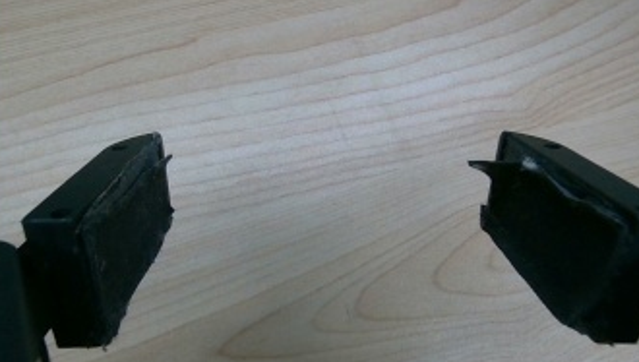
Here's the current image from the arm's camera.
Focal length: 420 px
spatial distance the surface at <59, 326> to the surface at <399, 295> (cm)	10.6
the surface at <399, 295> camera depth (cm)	14.8
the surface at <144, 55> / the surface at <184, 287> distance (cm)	10.3
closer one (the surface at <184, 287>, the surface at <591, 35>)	surface at <184, 287>
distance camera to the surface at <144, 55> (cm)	17.8
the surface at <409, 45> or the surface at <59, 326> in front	surface at <59, 326>
